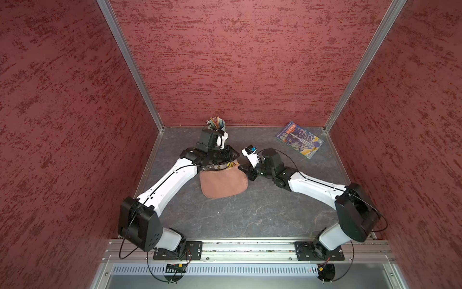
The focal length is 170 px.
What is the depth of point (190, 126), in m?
1.26
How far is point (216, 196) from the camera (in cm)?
89.2
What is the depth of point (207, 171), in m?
0.92
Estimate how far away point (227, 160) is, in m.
0.70
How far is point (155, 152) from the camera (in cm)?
113.2
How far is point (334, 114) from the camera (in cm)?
115.4
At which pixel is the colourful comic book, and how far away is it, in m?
(291, 134), 1.186 m
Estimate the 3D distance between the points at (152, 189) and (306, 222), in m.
0.72
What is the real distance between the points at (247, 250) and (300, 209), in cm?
32.5
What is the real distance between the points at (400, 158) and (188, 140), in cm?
109.6
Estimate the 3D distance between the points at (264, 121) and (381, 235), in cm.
86.7
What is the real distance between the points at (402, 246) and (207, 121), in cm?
104.9
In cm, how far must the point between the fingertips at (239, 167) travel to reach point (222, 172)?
9.3
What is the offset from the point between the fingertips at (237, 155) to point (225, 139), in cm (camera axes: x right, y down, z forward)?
-5.2, -7.5, -4.6
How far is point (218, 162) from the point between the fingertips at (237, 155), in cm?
12.8
